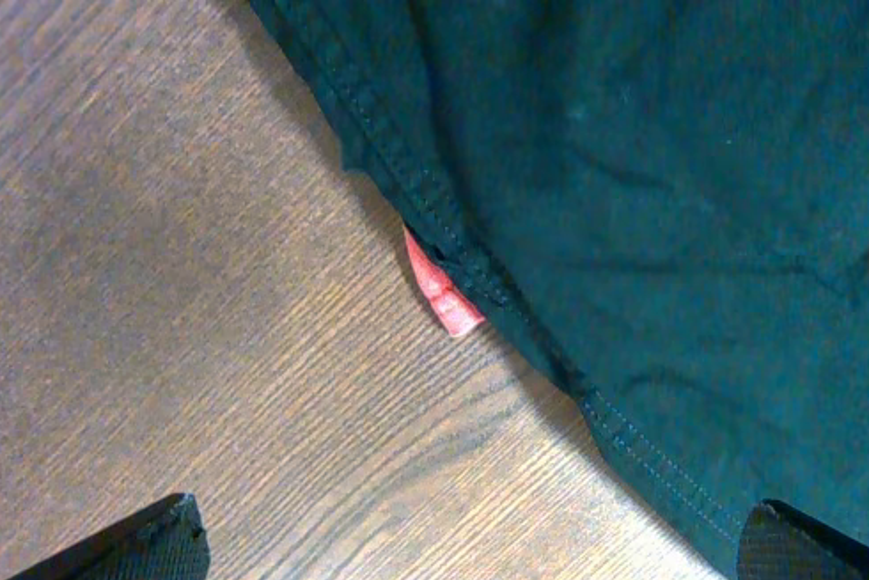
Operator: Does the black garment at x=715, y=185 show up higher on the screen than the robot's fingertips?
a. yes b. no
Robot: a
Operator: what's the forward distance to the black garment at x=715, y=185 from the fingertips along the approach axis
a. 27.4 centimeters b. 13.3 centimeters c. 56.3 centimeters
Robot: b
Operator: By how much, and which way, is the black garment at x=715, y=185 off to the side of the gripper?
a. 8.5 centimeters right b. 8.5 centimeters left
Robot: a
